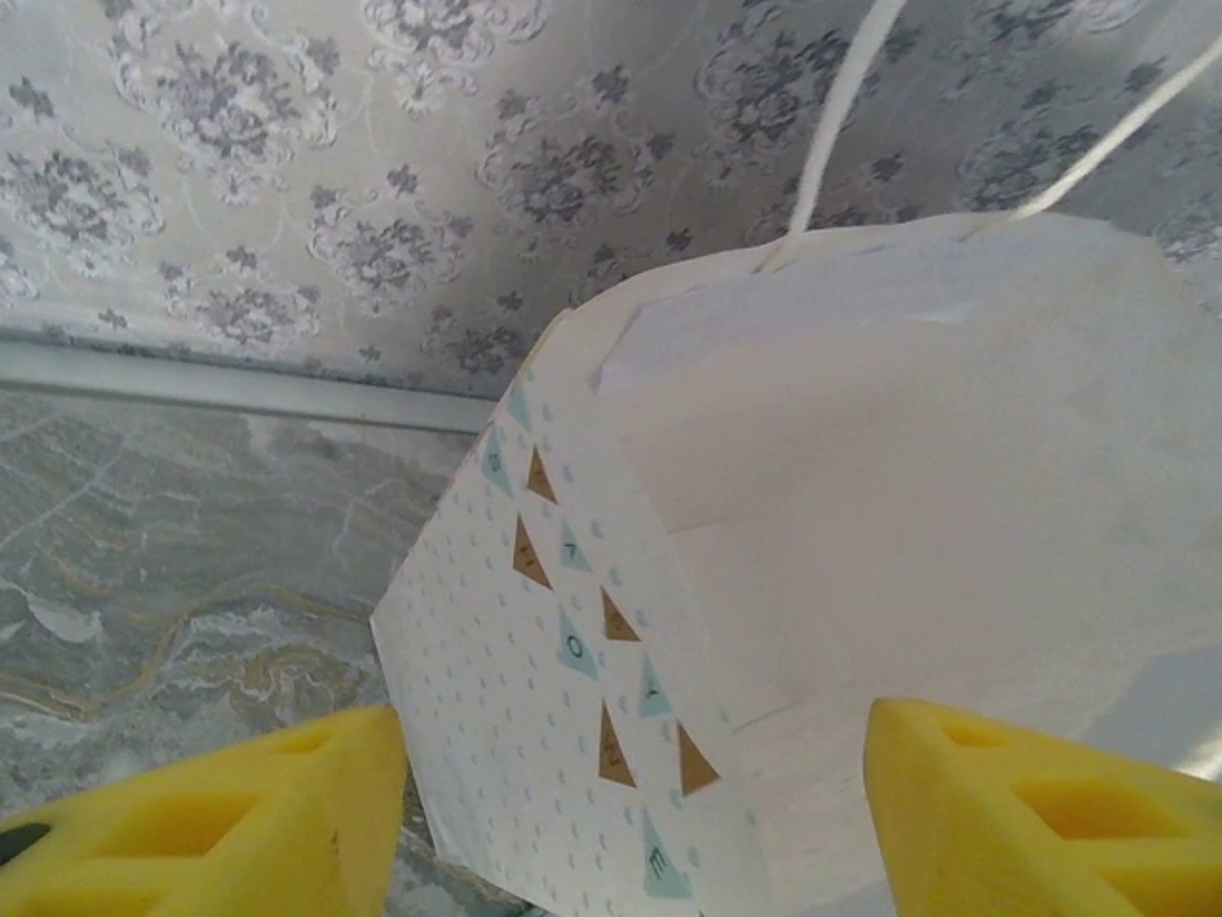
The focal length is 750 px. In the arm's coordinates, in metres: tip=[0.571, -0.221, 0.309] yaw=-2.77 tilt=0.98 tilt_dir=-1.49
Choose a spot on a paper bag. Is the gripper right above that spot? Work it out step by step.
Paper bag: at (913, 459)
Where the gripper would land: (374, 810)
Offset right in the picture ≈ 0.183 m
Offset up in the picture ≈ 0.134 m
Picture right, in the arm's axes = (cos(yaw), sin(yaw)) = (cos(-2.77), sin(-2.77)) = (-0.932, -0.363)
Picture up, in the arm's axes = (-sin(yaw), cos(yaw)) = (0.363, -0.932)
Move = offset right × picture right + offset up × picture up = 0.183 × (-0.932, -0.363) + 0.134 × (0.363, -0.932) = (-0.122, -0.191) m
Target = tip + move = (0.571, -0.221) + (-0.122, -0.191) = (0.449, -0.412) m
Distance to move = √((-0.122)² + (-0.191)²) = 0.227 m
Lined up (within 0.02 m)? 0.227 ≥ 0.02, so no
